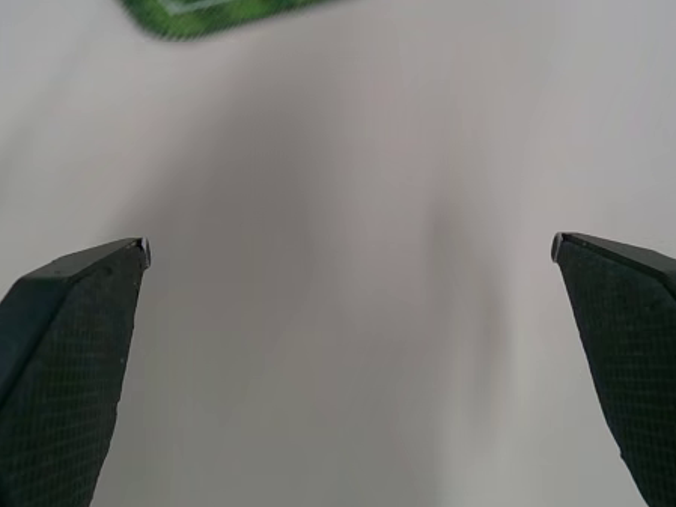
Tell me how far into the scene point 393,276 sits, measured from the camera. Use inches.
6.1 inches

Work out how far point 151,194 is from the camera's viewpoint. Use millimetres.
155 millimetres

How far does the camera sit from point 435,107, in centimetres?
19.3 centimetres

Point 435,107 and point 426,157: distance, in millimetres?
23 millimetres

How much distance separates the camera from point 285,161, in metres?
0.171 metres

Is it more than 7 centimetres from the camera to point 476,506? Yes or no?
Yes

